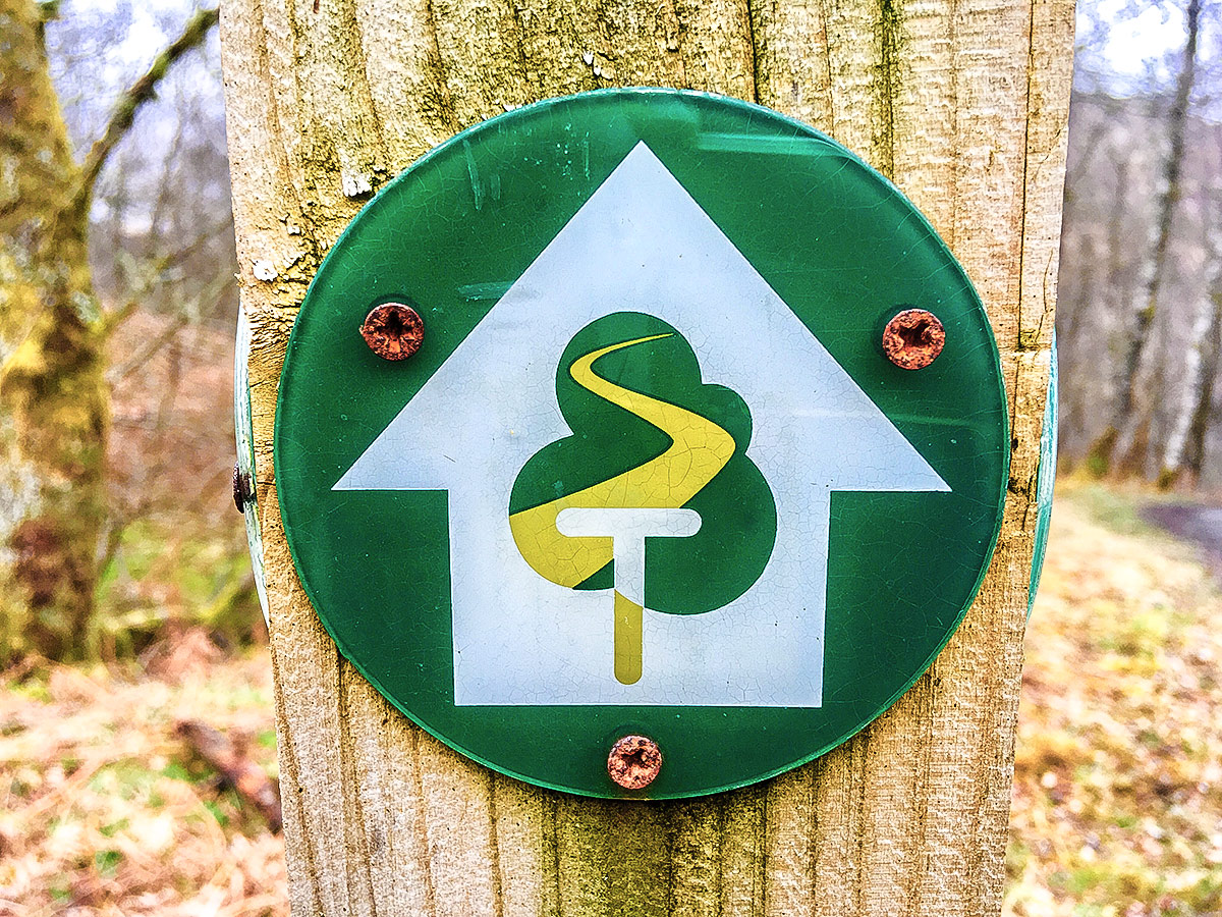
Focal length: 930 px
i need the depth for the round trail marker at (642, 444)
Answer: Around 0.117 m.
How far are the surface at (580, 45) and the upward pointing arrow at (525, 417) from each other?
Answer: Around 0.046 m.
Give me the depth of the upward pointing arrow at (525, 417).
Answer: Around 0.116 m.
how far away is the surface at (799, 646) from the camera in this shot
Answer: Around 0.120 m.
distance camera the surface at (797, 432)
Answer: Around 0.116 m.
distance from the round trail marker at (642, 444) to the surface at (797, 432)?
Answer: Around 0.019 m.
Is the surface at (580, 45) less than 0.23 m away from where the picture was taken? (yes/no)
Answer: Yes.
